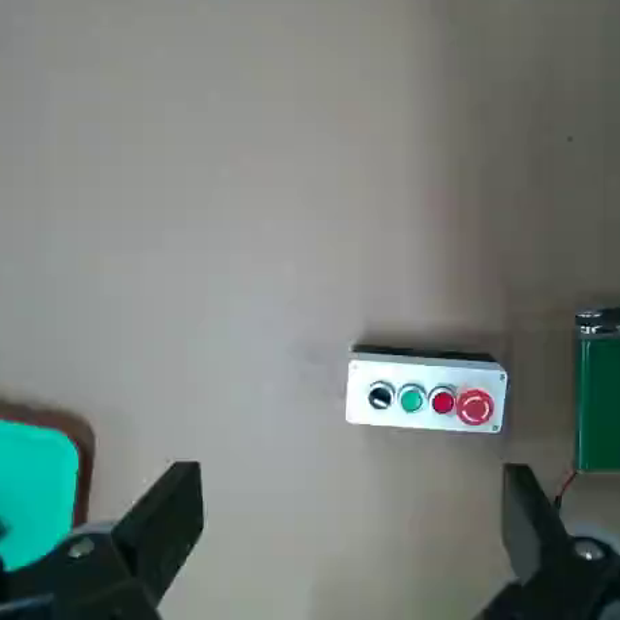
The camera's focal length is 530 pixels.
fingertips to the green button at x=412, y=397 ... 40.1cm
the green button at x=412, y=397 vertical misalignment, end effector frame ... 9.8cm down
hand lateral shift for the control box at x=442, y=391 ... 6.4cm to the right
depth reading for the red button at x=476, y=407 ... 54.4cm
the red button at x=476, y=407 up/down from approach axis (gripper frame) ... 10.6cm down
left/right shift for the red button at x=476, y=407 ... 9.8cm to the right
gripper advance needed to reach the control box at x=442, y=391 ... 39.0cm
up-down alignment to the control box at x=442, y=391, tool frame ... 9.2cm down
